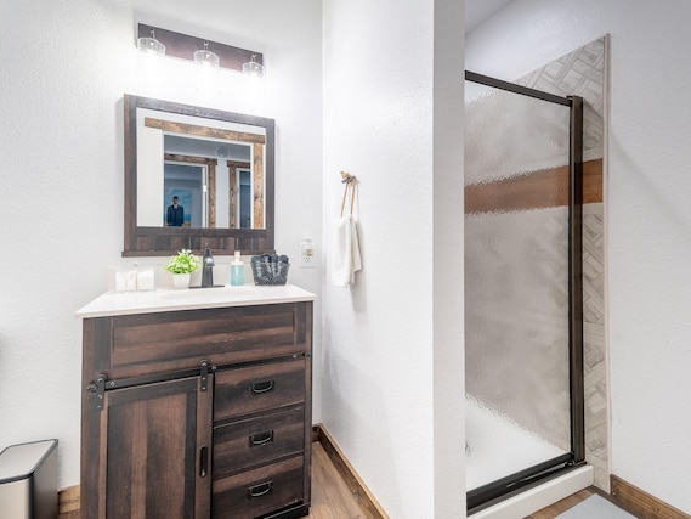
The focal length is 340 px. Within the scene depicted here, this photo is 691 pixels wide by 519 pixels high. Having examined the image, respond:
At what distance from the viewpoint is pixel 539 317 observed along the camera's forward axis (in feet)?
5.04

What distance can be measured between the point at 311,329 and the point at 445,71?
1.04 m

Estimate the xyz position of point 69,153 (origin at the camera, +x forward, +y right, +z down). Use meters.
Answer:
(1.53, -1.17, -0.45)

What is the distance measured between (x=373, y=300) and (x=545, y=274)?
0.82 metres

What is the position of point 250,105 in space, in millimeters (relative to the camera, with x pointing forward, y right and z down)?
(1833, -493, -809)

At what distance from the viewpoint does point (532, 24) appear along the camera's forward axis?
1830 mm

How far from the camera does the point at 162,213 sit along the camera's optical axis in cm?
167

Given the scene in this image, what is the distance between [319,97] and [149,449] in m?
1.81

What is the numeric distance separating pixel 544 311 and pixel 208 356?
144cm

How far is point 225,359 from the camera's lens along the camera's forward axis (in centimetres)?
130

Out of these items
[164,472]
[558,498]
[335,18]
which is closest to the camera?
[164,472]

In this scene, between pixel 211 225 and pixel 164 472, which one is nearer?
pixel 164 472

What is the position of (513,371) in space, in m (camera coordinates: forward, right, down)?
(1.49, 0.74, 0.49)

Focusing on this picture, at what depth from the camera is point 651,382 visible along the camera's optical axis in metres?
1.34

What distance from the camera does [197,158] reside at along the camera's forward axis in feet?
5.68

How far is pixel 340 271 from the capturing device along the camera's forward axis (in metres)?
1.55

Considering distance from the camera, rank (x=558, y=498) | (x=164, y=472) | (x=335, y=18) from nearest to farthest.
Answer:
(x=164, y=472) < (x=558, y=498) < (x=335, y=18)

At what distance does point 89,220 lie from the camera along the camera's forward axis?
1569mm

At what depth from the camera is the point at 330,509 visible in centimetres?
146

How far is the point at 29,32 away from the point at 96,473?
173 centimetres

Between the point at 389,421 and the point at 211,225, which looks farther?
the point at 211,225

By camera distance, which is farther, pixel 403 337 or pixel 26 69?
pixel 26 69

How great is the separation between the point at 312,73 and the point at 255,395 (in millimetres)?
1688
